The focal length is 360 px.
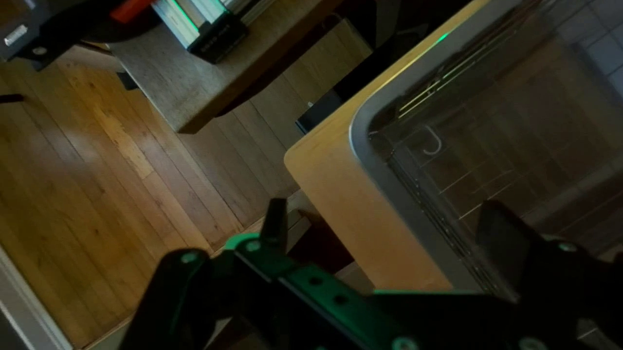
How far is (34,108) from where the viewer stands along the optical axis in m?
1.255

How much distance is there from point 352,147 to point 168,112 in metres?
0.160

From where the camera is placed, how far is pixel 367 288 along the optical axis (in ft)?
1.974

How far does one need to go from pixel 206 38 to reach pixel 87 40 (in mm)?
104

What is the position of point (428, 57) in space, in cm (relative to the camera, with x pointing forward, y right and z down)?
(18.6, 6.0, -6.2)

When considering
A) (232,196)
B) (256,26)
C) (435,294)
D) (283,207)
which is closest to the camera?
(435,294)

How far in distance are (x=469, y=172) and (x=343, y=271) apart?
13.07 inches

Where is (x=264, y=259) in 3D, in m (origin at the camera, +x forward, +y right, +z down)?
(0.109, -0.015, 0.025)

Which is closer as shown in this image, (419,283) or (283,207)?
(283,207)

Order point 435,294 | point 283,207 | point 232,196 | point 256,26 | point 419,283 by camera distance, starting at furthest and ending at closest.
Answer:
point 232,196 > point 256,26 > point 419,283 > point 283,207 > point 435,294

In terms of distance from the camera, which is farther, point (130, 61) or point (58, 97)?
point (58, 97)

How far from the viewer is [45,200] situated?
1283 mm

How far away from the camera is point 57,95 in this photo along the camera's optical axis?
123.5cm

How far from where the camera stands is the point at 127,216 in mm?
1234

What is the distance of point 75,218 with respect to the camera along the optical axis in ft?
4.160

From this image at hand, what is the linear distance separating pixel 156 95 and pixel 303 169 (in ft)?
0.489

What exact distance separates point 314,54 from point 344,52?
0.296ft

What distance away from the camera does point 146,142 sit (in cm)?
119.4

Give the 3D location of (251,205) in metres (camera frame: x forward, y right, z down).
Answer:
(1.163, -0.204, 0.094)

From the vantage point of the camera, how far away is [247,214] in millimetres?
1169

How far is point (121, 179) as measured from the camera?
1224 mm

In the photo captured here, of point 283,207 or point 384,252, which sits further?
point 384,252

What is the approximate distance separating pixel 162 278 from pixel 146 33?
9.46 inches
